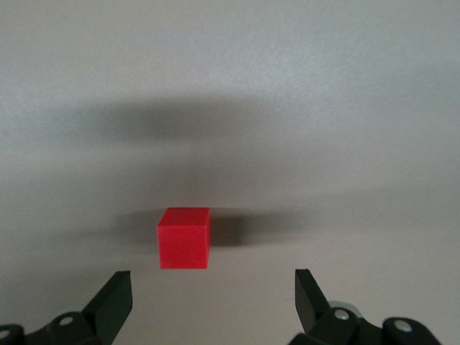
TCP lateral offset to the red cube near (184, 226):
Left by 2.3 cm
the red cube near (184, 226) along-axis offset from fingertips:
3.7 cm
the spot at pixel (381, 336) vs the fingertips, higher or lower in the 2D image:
Lower
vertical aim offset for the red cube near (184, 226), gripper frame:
Up by 1.8 cm
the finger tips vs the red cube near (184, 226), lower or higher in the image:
Lower
